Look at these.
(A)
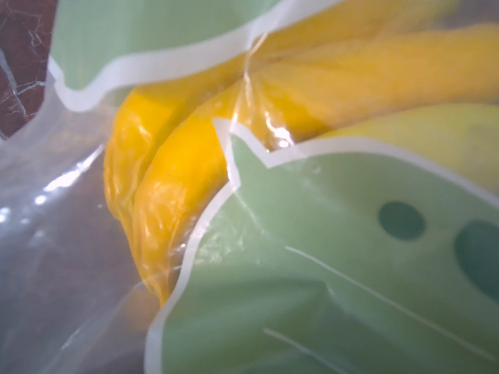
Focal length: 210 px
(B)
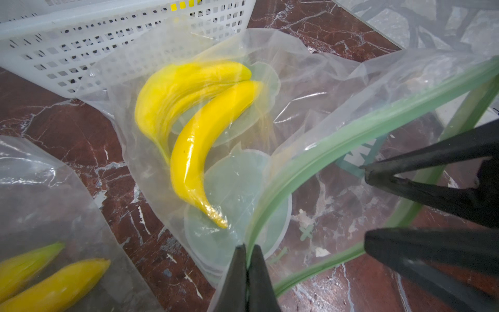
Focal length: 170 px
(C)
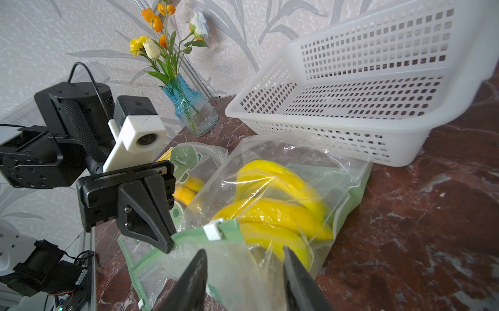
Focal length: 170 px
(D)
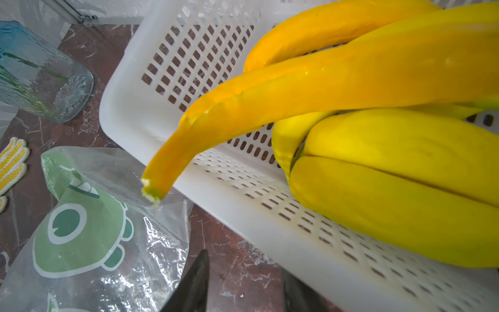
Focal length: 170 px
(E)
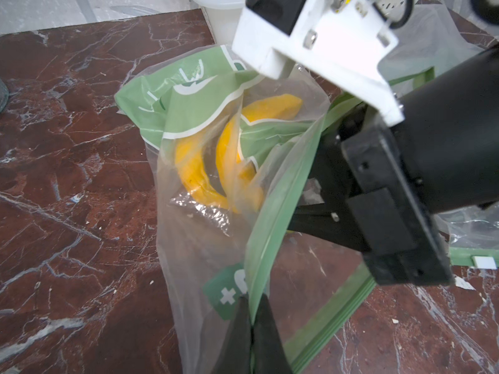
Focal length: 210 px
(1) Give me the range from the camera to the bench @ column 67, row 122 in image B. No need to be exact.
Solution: About 0.23 meters from the camera.
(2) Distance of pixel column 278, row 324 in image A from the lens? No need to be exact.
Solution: About 0.06 meters from the camera.
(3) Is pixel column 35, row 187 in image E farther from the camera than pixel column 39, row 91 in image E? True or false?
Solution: False
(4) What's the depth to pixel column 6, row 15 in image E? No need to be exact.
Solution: About 0.38 meters.
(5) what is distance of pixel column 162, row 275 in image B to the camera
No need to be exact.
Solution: 0.17 meters from the camera.
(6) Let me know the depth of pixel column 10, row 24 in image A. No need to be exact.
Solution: Roughly 0.19 meters.
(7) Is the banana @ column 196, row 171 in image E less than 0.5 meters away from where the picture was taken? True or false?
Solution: True
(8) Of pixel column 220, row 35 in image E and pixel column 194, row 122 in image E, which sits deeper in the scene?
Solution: Pixel column 220, row 35 in image E.
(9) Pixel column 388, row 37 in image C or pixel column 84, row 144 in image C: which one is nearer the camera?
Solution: Pixel column 84, row 144 in image C is closer.
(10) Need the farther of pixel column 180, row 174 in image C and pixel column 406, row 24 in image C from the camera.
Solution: Farther: pixel column 180, row 174 in image C
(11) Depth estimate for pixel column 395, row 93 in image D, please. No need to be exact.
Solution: Estimated at 0.08 meters.
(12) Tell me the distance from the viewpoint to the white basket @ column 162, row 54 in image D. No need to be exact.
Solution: Somewhere near 0.17 meters.
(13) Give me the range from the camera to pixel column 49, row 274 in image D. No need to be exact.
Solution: I'd say 0.20 meters.
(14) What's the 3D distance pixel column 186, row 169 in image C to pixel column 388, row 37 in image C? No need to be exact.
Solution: Estimated: 0.46 meters.
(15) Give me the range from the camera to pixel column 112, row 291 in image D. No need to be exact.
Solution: Pixel column 112, row 291 in image D sits about 0.21 meters away.
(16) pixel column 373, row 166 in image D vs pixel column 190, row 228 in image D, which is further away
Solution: Pixel column 190, row 228 in image D, it's more distant.
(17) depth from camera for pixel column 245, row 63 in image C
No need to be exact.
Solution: It's about 0.65 meters away.
